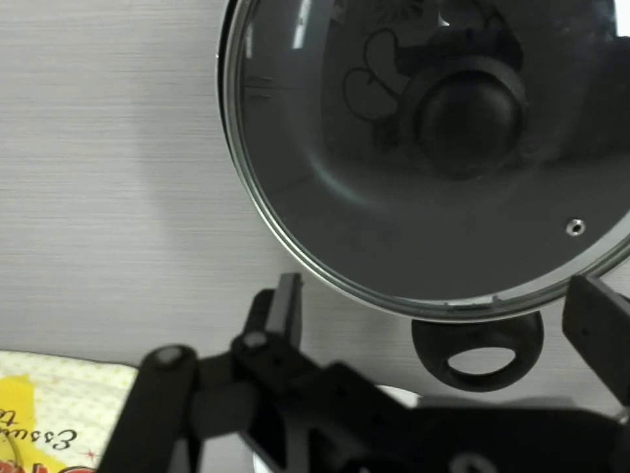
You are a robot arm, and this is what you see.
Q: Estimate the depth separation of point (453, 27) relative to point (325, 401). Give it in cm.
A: 23.6
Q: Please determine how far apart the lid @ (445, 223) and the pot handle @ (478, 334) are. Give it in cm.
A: 8.2
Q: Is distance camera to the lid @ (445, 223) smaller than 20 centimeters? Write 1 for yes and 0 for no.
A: 0
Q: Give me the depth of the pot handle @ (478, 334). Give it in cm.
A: 32.7
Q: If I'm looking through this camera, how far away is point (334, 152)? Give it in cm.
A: 35.7
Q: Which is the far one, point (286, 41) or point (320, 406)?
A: point (286, 41)
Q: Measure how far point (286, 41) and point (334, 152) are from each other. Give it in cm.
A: 8.3
